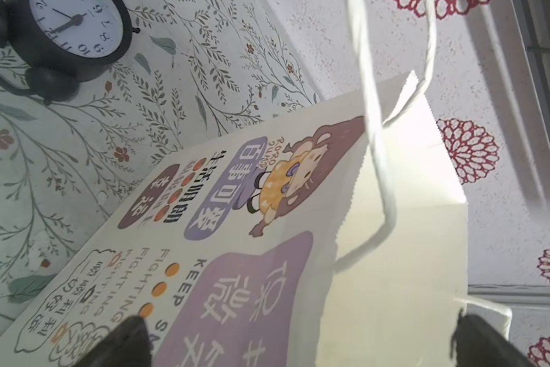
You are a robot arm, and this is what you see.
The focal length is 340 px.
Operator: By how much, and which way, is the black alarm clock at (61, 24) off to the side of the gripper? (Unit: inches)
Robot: 7.7 in left
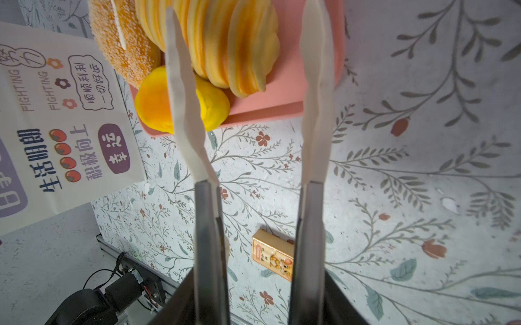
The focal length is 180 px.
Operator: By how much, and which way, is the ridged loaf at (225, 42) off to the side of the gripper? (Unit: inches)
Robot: 0.8 in left
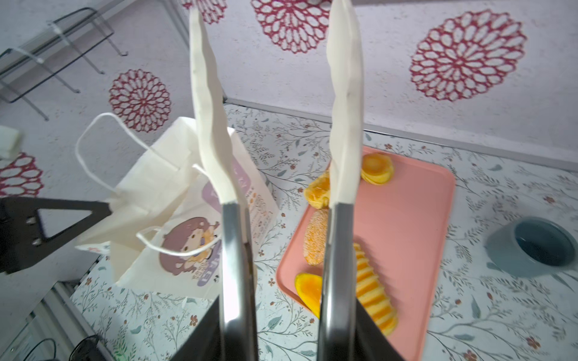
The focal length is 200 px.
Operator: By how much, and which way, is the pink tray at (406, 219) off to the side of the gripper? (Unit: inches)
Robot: 10.1 in right
